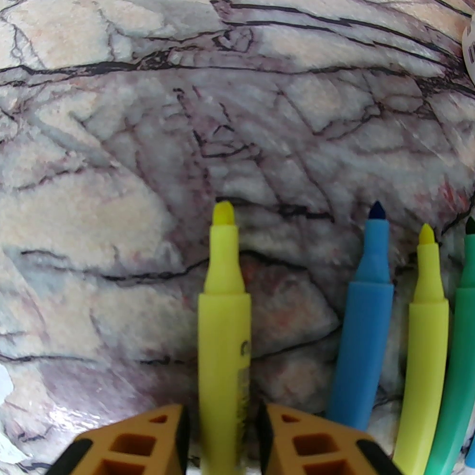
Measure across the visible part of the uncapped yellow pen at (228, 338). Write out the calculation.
True span ≈ 1.5 cm
Edge pixels: (198, 338), (250, 338)
Span in the image = 250 − 198 = 52 px
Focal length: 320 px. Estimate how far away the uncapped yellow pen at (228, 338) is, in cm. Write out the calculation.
Distance from the camera = focal length × true span ÷ span in the image = 320 × 1.5 ÷ 52 = 9.2 cm
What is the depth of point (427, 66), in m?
0.107
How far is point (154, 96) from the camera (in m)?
0.106
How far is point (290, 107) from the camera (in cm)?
10.5
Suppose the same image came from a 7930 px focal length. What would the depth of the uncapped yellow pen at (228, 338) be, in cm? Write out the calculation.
Distance from the camera = focal length × true span ÷ span in the image = 7930 × 1.5 ÷ 52 = 228.8 cm
